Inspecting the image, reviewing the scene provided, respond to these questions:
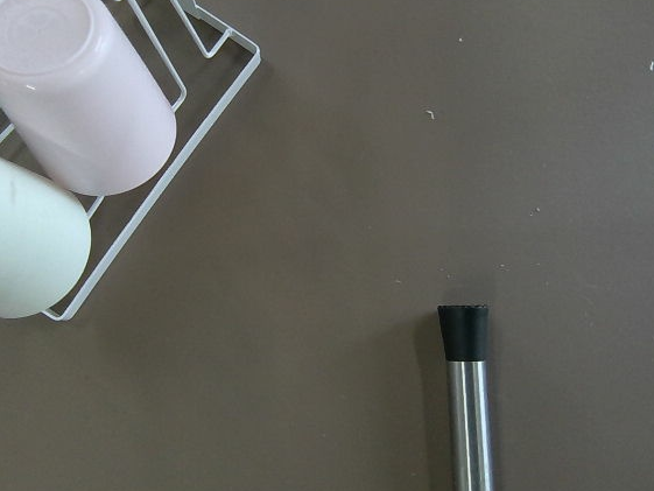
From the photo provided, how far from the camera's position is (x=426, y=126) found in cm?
39.0

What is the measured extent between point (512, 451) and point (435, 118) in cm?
23.4

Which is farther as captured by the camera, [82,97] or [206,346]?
[206,346]

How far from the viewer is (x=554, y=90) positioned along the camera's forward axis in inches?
15.82

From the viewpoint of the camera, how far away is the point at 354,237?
1.230ft

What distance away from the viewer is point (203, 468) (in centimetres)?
34.6

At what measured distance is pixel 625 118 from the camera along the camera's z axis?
0.403 meters

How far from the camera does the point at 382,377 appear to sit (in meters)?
0.363

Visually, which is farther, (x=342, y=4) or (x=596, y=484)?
(x=342, y=4)

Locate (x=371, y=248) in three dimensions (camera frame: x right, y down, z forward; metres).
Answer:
(0.031, 0.002, 0.375)

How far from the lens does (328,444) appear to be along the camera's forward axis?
0.353 meters

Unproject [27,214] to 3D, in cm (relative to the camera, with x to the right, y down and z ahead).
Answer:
(-12.9, -1.4, 23.1)

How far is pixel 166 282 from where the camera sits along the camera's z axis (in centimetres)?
36.1

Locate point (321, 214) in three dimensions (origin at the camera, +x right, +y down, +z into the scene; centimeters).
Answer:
(-0.4, -2.2, 37.5)

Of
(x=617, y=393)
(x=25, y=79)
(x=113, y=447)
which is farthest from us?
(x=617, y=393)

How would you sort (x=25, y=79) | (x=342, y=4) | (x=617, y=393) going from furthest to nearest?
(x=342, y=4)
(x=617, y=393)
(x=25, y=79)

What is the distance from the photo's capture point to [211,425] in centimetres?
35.0

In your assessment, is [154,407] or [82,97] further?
[154,407]

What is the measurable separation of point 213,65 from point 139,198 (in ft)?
0.357

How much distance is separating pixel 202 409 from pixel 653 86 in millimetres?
400

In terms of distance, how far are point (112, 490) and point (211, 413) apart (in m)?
0.076

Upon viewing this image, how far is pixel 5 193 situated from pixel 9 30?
6.5 centimetres

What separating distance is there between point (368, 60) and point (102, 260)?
0.764 ft
